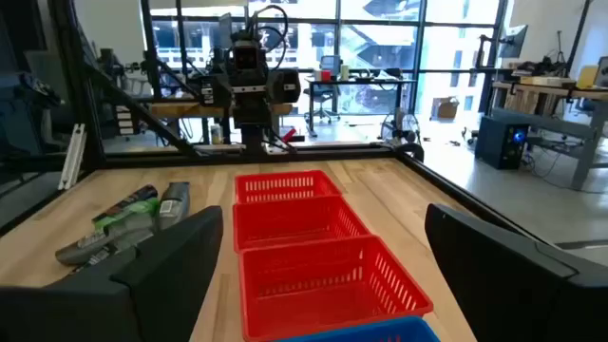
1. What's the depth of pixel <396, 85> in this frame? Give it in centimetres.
It's about 406.0 cm away.
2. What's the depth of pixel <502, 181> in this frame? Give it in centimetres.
It's about 293.2 cm away.
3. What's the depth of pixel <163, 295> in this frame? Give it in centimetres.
It's about 7.0 cm away.
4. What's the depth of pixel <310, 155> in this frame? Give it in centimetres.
It's about 78.8 cm away.
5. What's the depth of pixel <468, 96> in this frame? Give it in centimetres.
It's about 430.2 cm away.
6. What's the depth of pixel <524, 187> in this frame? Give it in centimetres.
It's about 280.8 cm away.
